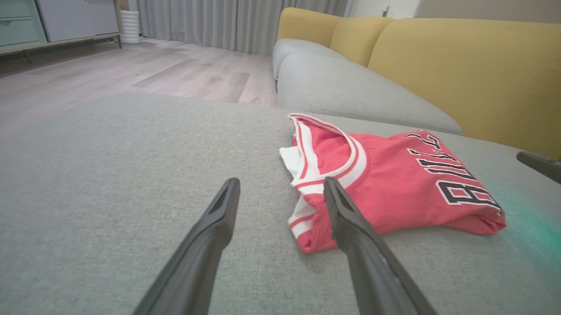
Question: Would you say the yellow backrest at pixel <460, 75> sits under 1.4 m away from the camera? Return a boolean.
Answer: true

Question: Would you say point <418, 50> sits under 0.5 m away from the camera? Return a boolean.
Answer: false

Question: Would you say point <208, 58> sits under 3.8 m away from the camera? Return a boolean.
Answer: true

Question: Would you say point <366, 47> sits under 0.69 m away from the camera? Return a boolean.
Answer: false

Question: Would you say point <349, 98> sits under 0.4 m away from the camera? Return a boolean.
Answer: false

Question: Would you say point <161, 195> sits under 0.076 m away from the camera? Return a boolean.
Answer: false

